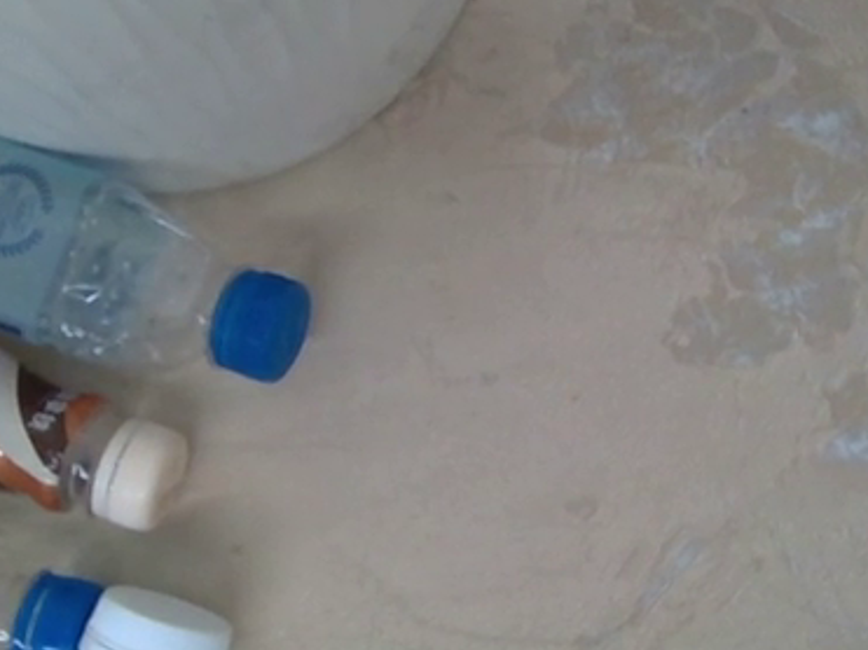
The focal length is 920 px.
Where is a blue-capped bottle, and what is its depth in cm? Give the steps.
Position in the image: (1, 232)
Endpoints: (26, 340), (81, 161)
Apparent size = √((81 - 26)² + (340 - 161)²) = 187 px
Real size ≈ 5.5 cm
Depth = focal length × real size / apparent size = 920 × 5.5 / 187 = 27.1 cm
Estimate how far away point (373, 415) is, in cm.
29.7
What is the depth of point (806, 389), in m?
0.28
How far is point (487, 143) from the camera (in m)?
0.31
